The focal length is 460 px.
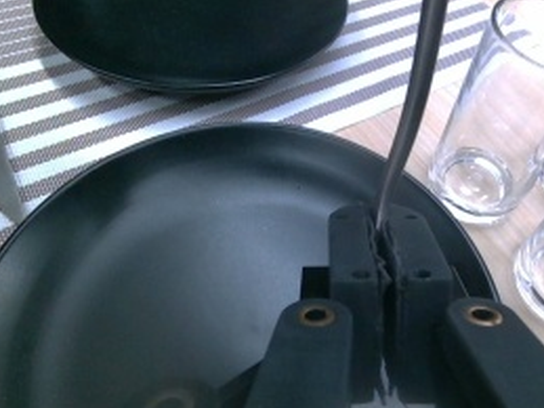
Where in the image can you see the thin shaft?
(419, 89)

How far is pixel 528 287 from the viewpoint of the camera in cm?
21.8

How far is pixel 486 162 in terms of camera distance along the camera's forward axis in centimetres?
21.3

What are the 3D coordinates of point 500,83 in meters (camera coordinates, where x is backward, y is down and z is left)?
(-0.183, -0.051, -0.097)

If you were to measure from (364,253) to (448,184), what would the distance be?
0.576ft

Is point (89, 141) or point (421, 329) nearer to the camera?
point (421, 329)

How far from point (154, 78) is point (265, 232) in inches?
4.96

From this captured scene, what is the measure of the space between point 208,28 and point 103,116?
0.103m

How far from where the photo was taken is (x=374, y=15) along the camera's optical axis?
0.371 metres

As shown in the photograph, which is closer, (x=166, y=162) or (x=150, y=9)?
(x=166, y=162)

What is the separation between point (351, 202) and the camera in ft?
0.764

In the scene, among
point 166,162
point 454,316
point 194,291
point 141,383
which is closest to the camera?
point 454,316

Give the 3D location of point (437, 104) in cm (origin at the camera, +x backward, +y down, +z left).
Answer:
(-31.1, -7.0, -11.7)

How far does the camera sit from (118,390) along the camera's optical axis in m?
0.184

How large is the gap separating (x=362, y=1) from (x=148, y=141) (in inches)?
9.80

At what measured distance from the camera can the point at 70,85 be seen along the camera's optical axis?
12.24 inches

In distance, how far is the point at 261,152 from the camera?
243 millimetres

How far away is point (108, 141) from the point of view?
283mm
